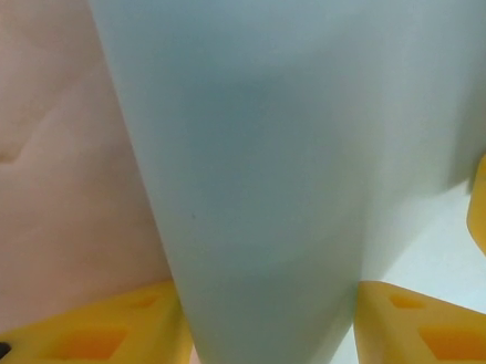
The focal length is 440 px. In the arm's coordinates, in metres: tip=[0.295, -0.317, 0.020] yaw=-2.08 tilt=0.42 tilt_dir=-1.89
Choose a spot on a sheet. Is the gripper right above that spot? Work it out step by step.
Sheet: at (289, 93)
Where the gripper would land: (274, 299)
Error right in the picture ≈ 0.003 m
Error up in the picture ≈ 0.045 m
Picture right, in the arm's axes = (cos(yaw), sin(yaw)) = (cos(-2.08), sin(-2.08)) = (-0.487, -0.873)
Picture up, in the arm's axes = (-sin(yaw), cos(yaw)) = (0.873, -0.487)
Move = error right * picture right + error up * picture up = 0.003 * (-0.487, -0.873) + 0.045 * (0.873, -0.487) = (0.038, -0.025) m
New position = tip + move = (0.295, -0.317) + (0.038, -0.025) = (0.333, -0.342) m
Distance to move = sqrt(0.038^2 + (-0.025)^2) = 0.045 m
Lined up (within 0.02 m)? 0.045 >= 0.02, so no
